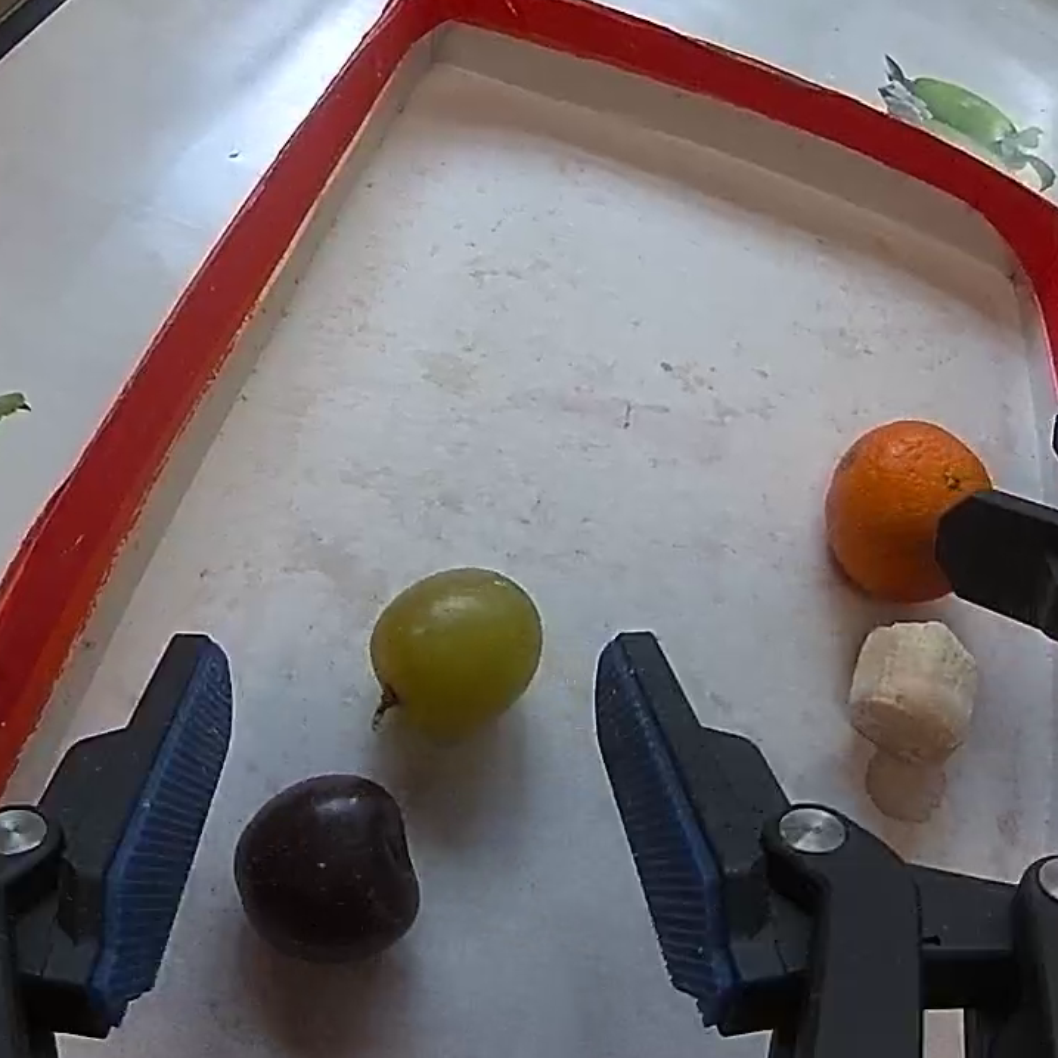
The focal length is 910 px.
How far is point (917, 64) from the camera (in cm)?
30.4
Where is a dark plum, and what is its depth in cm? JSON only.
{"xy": [320, 855], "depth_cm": 11.5}
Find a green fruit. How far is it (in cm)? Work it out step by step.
Position in the image: (459, 641)
Edge pixels: (375, 671), (541, 627)
Span in pixels = √((541 - 375)² + (671 - 627)²) = 172 px
Real span ≈ 2.7 cm
Depth = focal length × real span / span in pixels = 910 × 2.7 / 172 = 14.3 cm
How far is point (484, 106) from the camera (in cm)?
24.3
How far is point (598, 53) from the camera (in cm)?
23.7
